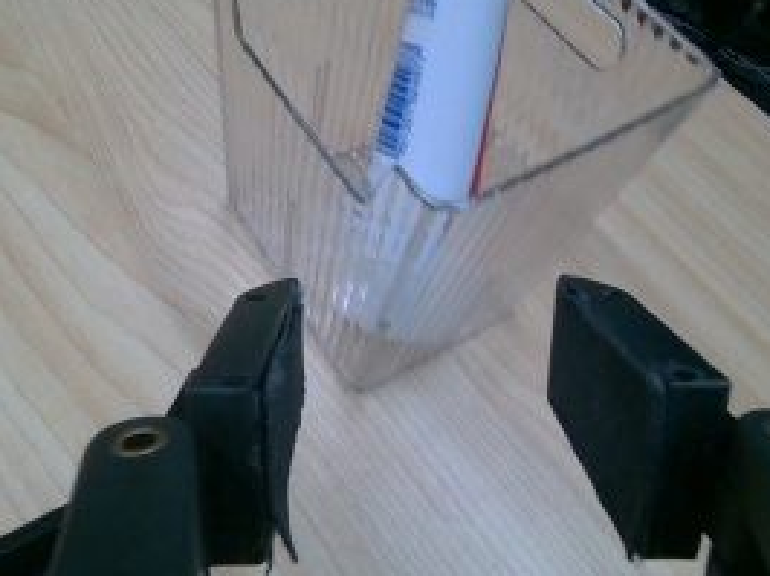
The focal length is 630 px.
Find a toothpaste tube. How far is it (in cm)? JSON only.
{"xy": [444, 68], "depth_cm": 16.8}
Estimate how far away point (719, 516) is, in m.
0.070
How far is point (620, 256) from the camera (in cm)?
27.5
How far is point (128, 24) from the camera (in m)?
0.292
